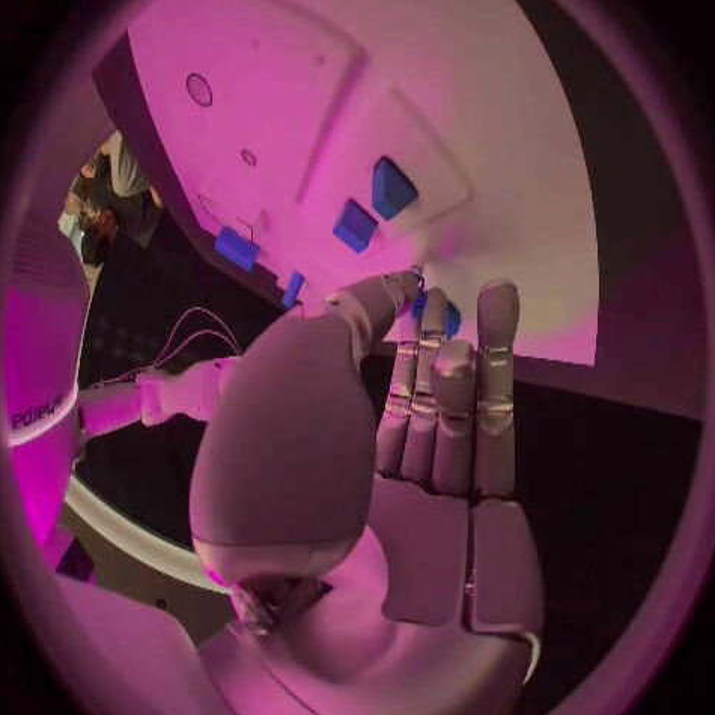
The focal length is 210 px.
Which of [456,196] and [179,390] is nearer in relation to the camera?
[456,196]

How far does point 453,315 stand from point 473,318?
0.021 m

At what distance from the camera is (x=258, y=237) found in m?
0.223

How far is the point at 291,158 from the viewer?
9.6 cm

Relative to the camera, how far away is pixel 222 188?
140 millimetres

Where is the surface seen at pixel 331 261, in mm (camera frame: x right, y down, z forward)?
(-26, -79, 198)

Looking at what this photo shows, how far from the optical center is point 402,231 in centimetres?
11.8

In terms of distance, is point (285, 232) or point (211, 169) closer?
point (211, 169)

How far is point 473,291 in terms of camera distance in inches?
5.36

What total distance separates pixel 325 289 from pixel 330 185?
15.5 cm

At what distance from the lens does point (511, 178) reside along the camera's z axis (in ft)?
0.198

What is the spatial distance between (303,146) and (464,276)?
0.404ft

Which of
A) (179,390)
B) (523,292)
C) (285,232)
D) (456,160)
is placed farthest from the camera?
(179,390)

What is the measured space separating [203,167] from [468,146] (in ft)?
0.680

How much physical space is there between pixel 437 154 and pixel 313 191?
88 mm

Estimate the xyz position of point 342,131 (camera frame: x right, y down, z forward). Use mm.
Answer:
(-8, -90, 77)

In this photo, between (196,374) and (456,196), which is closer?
(456,196)

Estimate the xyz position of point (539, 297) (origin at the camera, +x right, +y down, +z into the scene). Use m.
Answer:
(0.122, -0.032, 0.101)

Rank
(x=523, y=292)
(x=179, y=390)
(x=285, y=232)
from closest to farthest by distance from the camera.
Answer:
(x=523, y=292) < (x=285, y=232) < (x=179, y=390)

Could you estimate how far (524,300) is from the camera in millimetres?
112

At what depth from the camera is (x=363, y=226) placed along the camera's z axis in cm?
11.4

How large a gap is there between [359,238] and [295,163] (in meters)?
0.055

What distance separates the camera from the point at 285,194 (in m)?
0.130
